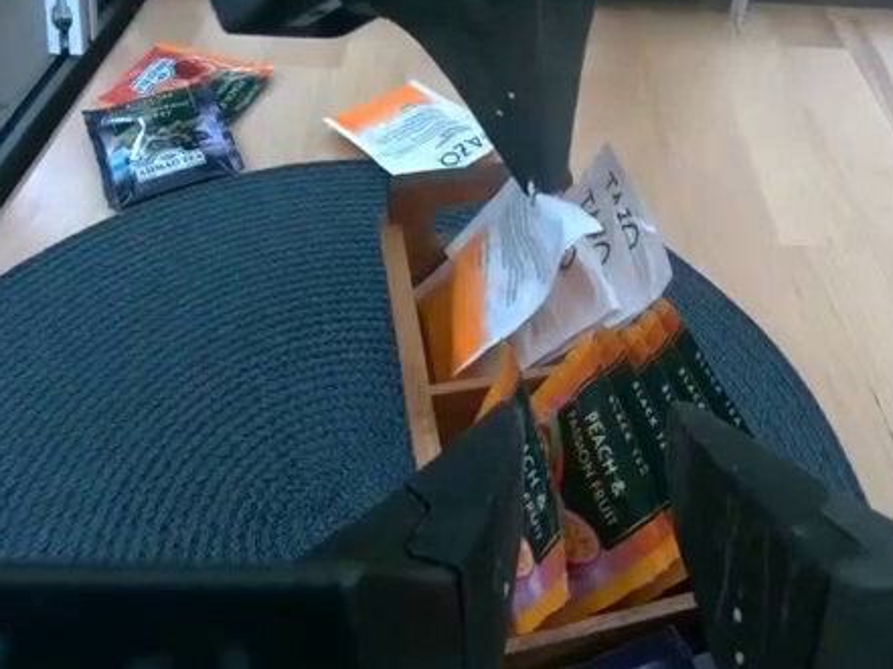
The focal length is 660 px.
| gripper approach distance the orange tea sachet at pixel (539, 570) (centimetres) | 4.0 |
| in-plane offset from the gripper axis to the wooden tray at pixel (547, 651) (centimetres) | 0.8 left and 7.4 down |
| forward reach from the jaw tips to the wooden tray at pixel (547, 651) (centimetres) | 2.9 |
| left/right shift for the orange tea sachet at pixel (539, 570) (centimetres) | 1.0 left |
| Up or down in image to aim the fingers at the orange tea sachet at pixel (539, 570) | down |
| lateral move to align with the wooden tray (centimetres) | 0.8 left |
